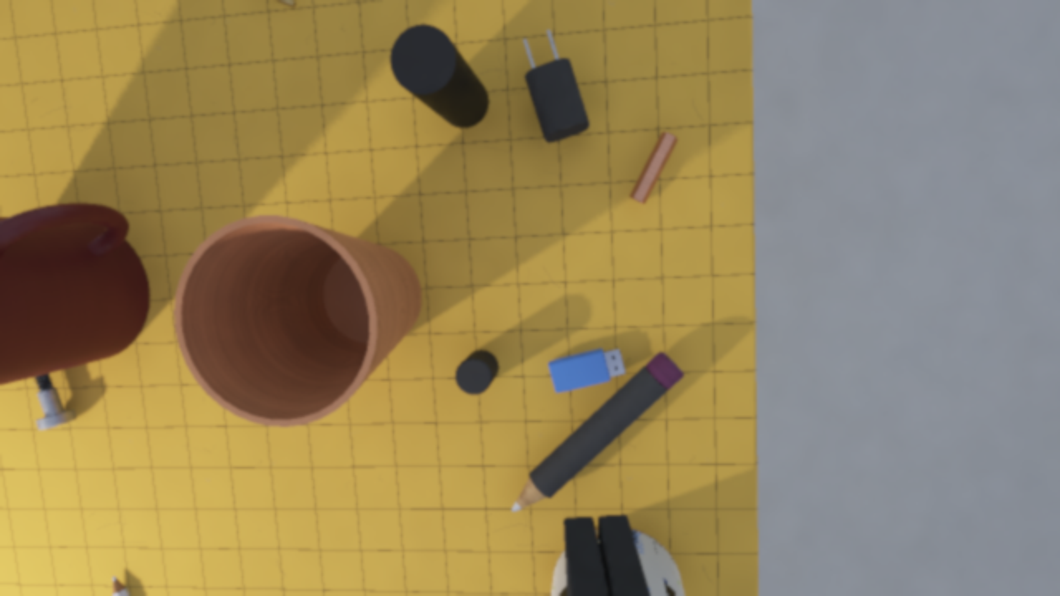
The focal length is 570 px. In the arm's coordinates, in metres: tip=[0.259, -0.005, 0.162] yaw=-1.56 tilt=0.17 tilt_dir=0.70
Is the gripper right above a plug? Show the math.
Plug: at (585, 370)
Spot straight below the gripper: (594, 375)
Error right in the image ≈ -0.005 m
Error up in the image ≈ 0.003 m
Image right, in the arm's axes = (cos(yaw), sin(yaw)) = (cos(-1.56), sin(-1.56)) = (0.011, -1.000)
Image up, in the arm's axes = (-sin(yaw), cos(yaw)) = (1.000, 0.011)
Move = error right × image right + error up × image up = -0.005 × (0.011, -1.000) + 0.003 × (1.000, 0.011) = (0.003, 0.005) m
Target = tip + move = (0.259, -0.005) + (0.003, 0.005) = (0.262, 0.000) m
Distance to move = √(0.003² + 0.005²) = 0.006 m
Lined up (within 0.02 m)? 0.006 < 0.02, so yes
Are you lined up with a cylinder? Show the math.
Cylinder: at (477, 371)
Spot straight below the gripper: (594, 375)
Error right in the image ≈ -0.062 m
Error up in the image ≈ 0.009 m
Image right, in the arm's axes = (cos(yaw), sin(yaw)) = (cos(-1.56), sin(-1.56)) = (0.011, -1.000)
Image up, in the arm's axes = (-sin(yaw), cos(yaw)) = (1.000, 0.011)
Move = error right × image right + error up × image up = -0.062 × (0.011, -1.000) + 0.009 × (1.000, 0.011) = (0.008, 0.062) m
Target = tip + move = (0.259, -0.005) + (0.008, 0.062) = (0.267, 0.057) m
Distance to move = √(0.008² + 0.062²) = 0.063 m
Lined up (within 0.02 m)? 0.063 ≥ 0.02, so no
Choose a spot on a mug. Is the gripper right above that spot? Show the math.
Mug: at (67, 288)
Spot straight below the gripper: (594, 375)
Error right in the image ≈ -0.267 m
Error up in the image ≈ 0.066 m
Image right, in the arm's axes = (cos(yaw), sin(yaw)) = (cos(-1.56), sin(-1.56)) = (0.011, -1.000)
Image up, in the arm's axes = (-sin(yaw), cos(yaw)) = (1.000, 0.011)
Move = error right × image right + error up × image up = -0.267 × (0.011, -1.000) + 0.066 × (1.000, 0.011) = (0.063, 0.268) m
Target = tip + move = (0.259, -0.005) + (0.063, 0.268) = (0.322, 0.263) m
Distance to move = √(0.063² + 0.268²) = 0.275 m
Lined up (within 0.02 m)? 0.275 ≥ 0.02, so no
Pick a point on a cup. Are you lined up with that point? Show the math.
Cup: at (290, 317)
Spot straight below the gripper: (594, 375)
Error right in the image ≈ -0.159 m
Error up in the image ≈ 0.044 m
Image right, in the arm's axes = (cos(yaw), sin(yaw)) = (cos(-1.56), sin(-1.56)) = (0.011, -1.000)
Image up, in the arm's axes = (-sin(yaw), cos(yaw)) = (1.000, 0.011)
Move = error right × image right + error up × image up = -0.159 × (0.011, -1.000) + 0.044 × (1.000, 0.011) = (0.042, 0.159) m
Target = tip + move = (0.259, -0.005) + (0.042, 0.159) = (0.301, 0.154) m
Distance to move = √(0.042² + 0.159²) = 0.164 m
Lined up (within 0.02 m)? 0.164 ≥ 0.02, so no
